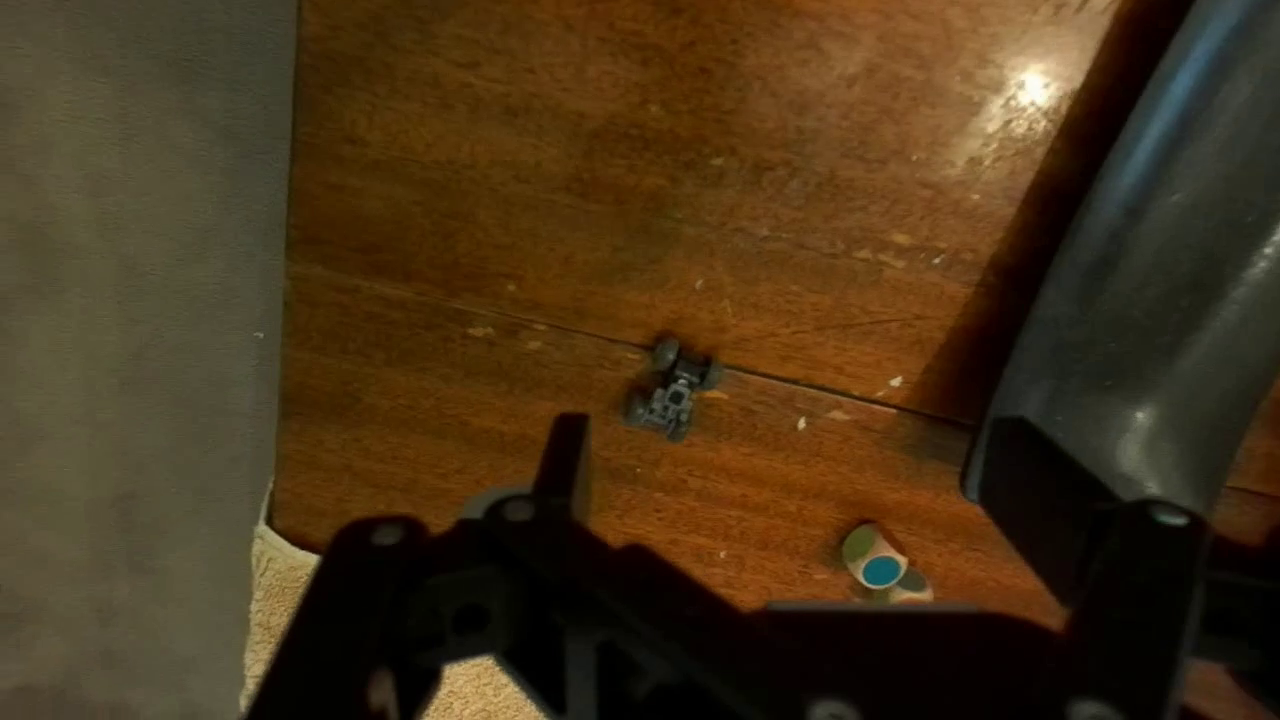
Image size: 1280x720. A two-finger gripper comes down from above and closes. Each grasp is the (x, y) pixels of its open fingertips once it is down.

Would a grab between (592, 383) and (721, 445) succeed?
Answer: Yes

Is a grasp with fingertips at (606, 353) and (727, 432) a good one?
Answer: Yes

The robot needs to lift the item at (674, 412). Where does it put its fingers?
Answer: [[604, 367], [734, 420]]

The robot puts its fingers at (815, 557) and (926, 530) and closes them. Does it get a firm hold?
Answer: Yes

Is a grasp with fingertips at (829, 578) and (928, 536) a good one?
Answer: Yes

